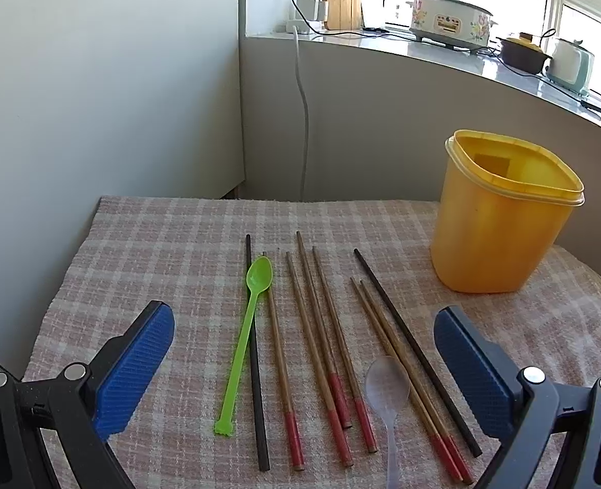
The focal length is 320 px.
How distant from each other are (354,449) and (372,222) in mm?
240

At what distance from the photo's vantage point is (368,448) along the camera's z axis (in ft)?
0.546

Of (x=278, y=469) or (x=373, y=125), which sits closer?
(x=278, y=469)

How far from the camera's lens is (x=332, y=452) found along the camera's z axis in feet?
0.544

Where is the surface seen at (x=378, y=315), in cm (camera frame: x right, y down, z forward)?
(6.4, 5.9, 25.0)

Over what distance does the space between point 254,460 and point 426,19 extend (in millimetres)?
998

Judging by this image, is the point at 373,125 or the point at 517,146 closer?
the point at 517,146

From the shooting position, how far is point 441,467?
0.499ft

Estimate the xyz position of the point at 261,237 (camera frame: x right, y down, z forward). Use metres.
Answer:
(-0.040, -0.007, 0.318)

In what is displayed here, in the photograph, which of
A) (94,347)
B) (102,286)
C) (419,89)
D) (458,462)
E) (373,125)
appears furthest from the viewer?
(373,125)

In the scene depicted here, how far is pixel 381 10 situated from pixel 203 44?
2.727 feet

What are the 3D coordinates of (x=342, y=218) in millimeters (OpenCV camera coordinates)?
(47, -29, 350)

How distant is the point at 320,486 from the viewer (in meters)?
0.148

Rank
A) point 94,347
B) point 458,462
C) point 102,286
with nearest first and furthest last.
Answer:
1. point 458,462
2. point 94,347
3. point 102,286

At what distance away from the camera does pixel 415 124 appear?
43.9 centimetres

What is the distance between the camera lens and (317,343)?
0.230m

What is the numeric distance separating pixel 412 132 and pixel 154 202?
0.388 metres

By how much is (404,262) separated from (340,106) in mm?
313

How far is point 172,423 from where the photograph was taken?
0.170m

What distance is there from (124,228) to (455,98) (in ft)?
1.552

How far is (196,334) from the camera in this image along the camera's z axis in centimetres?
22.8

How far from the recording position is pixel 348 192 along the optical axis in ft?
1.878

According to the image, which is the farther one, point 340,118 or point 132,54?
point 340,118
